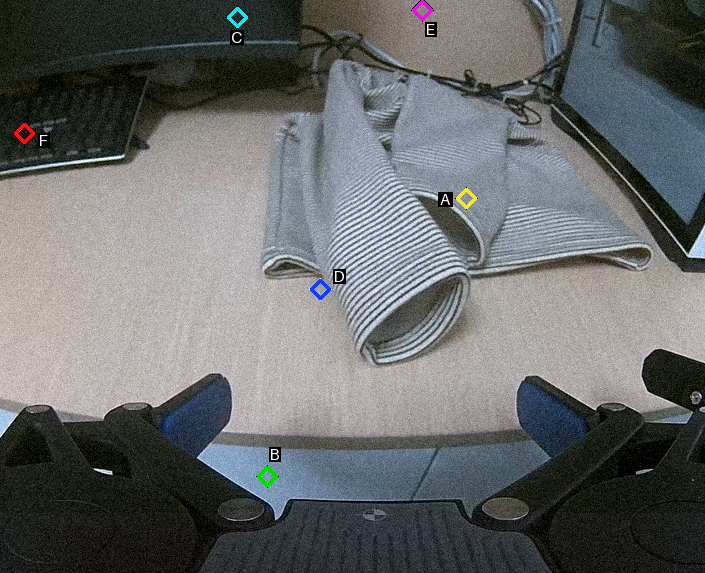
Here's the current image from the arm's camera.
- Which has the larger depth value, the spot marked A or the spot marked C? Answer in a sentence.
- As for the spot marked A and the spot marked C, the farther away is the spot marked C.
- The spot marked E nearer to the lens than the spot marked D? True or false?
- false
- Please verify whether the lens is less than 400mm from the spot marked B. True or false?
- true
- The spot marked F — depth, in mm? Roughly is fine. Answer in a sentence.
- The spot marked F appears at a camera distance of 378mm.
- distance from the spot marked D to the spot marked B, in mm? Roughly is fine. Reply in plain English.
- Straight-line distance, the spot marked D to the spot marked B: 124mm.
